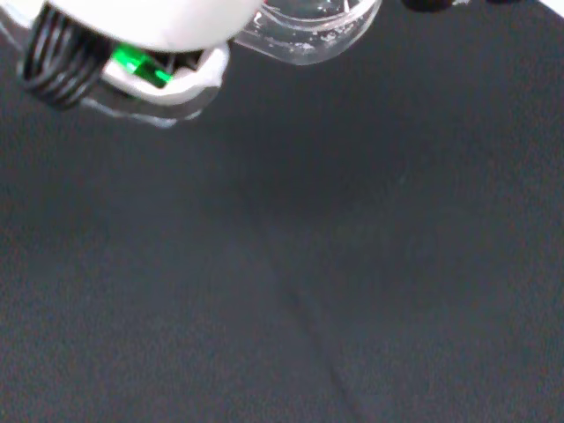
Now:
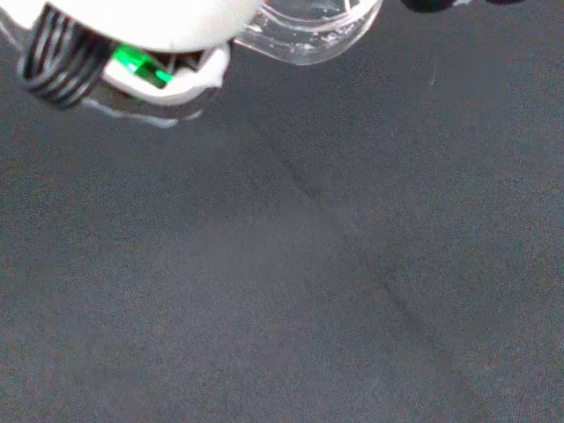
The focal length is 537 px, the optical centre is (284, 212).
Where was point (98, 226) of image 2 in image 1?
[110, 291]
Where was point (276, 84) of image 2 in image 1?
[271, 171]
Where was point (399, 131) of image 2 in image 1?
[366, 228]
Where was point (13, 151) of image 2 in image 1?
[49, 213]
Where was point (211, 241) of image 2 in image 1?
[198, 313]
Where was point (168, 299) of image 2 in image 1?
[158, 361]
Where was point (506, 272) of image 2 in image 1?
[427, 369]
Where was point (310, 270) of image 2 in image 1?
[273, 348]
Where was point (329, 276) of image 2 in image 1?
[286, 355]
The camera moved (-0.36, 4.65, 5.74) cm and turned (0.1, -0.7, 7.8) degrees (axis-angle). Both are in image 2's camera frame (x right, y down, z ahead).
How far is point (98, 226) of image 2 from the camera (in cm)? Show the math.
Same point in image 1: (110, 291)
Lens distortion: small
With the camera's turn undone = (110, 291) rotated by (-0.1, 0.7, -7.8) degrees = (129, 314)
Disparity in y = 314 - 226 = 88 px
Pixels from centre = 314 - 212 = 102 px
Depth = (focal length × move down - pixels from centre × move ahead) / disparity = (537 × 4.65 - 102 × 5.74) / 88 = (2497.05 - 585.48) / 88 = 1911.57 / 88 = 21.7 cm
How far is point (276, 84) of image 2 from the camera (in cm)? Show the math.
Same point in image 1: (271, 171)
Lens distortion: small
With the camera's turn undone = (271, 171) rotated by (-0.1, 0.7, -7.8) degrees = (272, 174)
Disparity in y = 174 - 84 = 90 px
Pixels from centre = 174 - 212 = -38 px
Depth = (focal length × move down - pixels from centre × move ahead) / disparity = (537 × 4.65 - (-38) × 5.74) / 90 = (2497.05 - (-218.12)) / 90 = 2715.17 / 90 = 30.2 cm
